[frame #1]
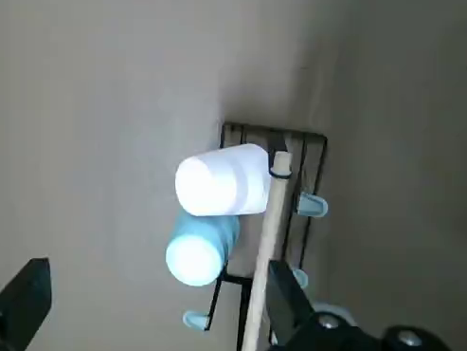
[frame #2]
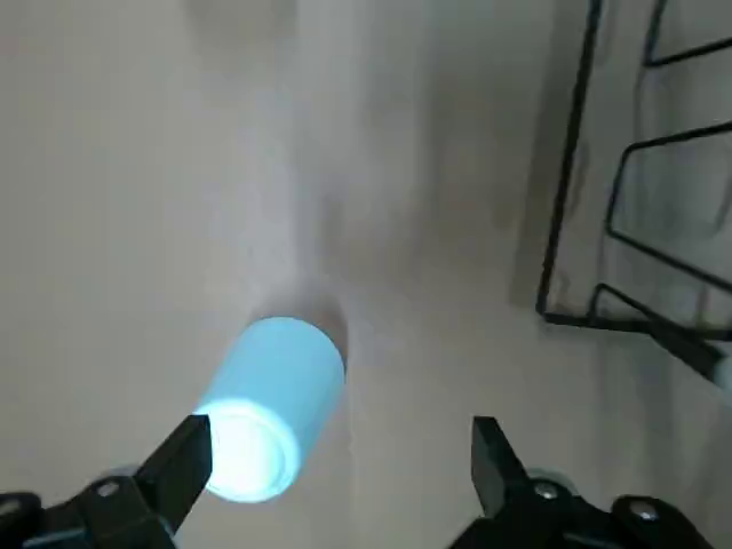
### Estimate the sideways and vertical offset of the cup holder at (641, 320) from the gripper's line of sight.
6.2 in right, 0.7 in up

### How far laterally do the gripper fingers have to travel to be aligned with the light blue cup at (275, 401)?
1.4 in left

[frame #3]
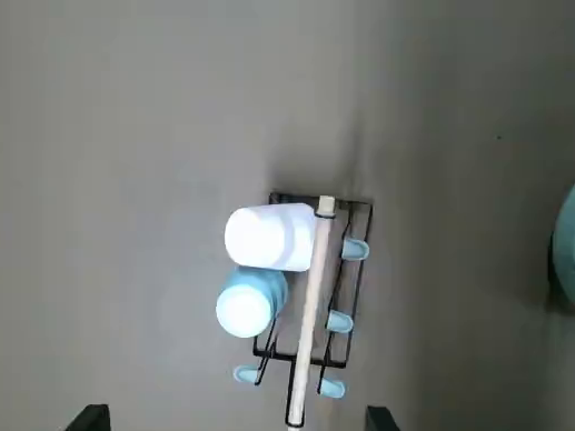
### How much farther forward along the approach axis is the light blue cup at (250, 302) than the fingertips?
10.7 in

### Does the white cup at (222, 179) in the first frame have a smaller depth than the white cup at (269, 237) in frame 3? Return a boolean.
True

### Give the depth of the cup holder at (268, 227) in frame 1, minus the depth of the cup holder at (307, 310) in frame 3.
-3.6 in

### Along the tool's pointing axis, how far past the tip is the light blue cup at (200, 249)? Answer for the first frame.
7.5 in

